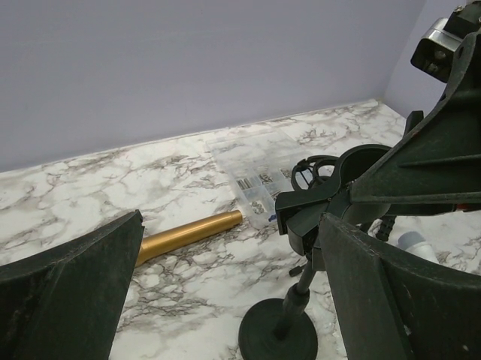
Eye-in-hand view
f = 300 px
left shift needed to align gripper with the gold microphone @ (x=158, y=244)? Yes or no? yes
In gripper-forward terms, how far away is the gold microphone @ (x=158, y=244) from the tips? 5.7 inches
